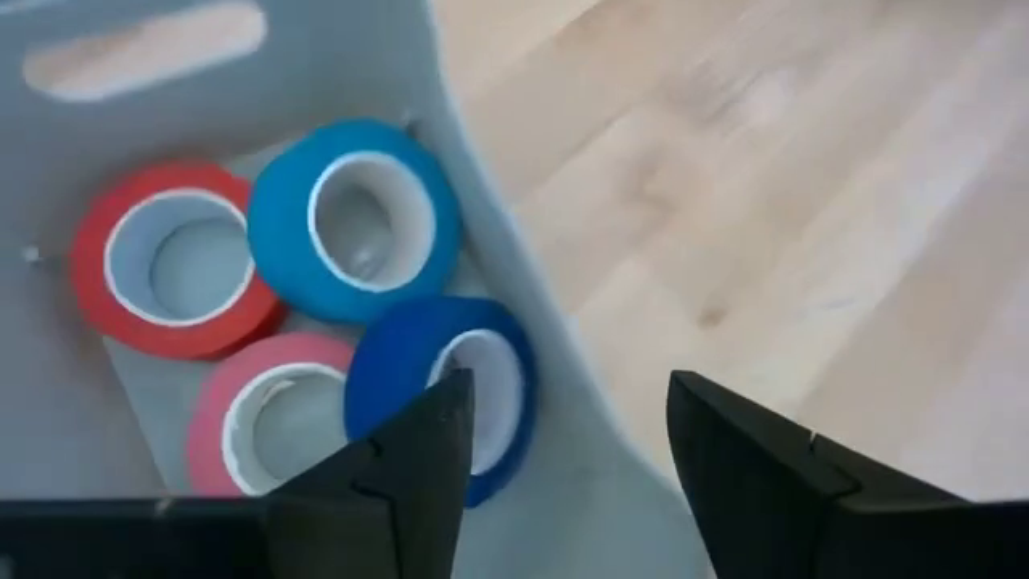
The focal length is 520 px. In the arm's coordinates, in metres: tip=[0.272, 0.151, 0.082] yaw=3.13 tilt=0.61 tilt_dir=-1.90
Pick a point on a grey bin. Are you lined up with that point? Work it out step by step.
Grey bin: at (95, 65)
Where the gripper would land if lowered vertically: (517, 395)
Gap right in the picture ≈ -0.117 m
Gap up in the picture ≈ 0.084 m
Picture right, in the arm's axes = (cos(yaw), sin(yaw)) = (cos(3.13), sin(3.13)) = (-1.000, 0.012)
Picture up, in the arm's axes = (-sin(yaw), cos(yaw)) = (-0.012, -1.000)
Move = gap right × picture right + gap up × picture up = -0.117 × (-1.000, 0.012) + 0.084 × (-0.012, -1.000) = (0.116, -0.085) m
Goal = tip + move = (0.272, 0.151) + (0.116, -0.085) = (0.388, 0.066) m
Length of the move = √(0.116² + (-0.085)²) = 0.144 m
Lined up (within 0.02 m)? 0.144 ≥ 0.02, so no
